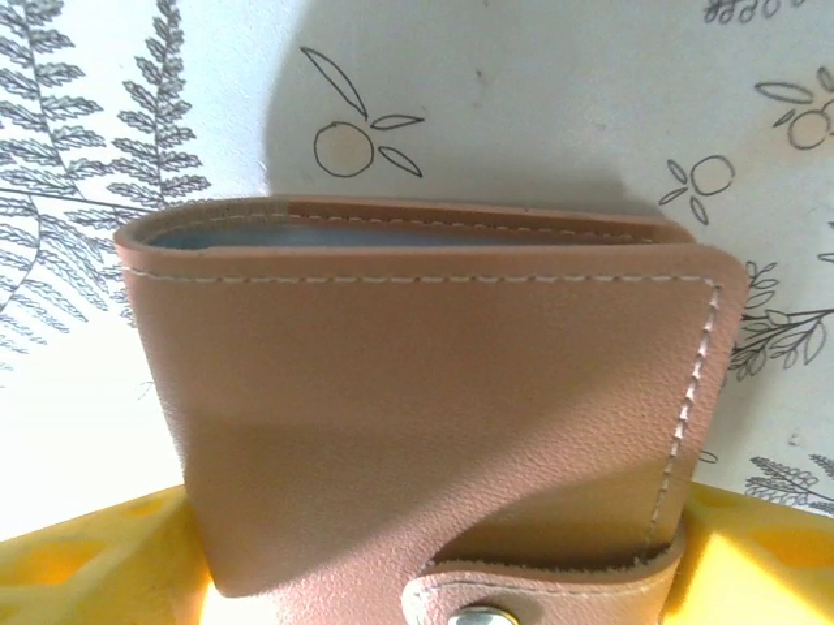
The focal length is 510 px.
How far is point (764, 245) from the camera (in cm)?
7.5
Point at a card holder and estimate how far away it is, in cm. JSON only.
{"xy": [431, 431], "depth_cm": 6.4}
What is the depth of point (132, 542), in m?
0.069
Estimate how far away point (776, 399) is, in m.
0.087
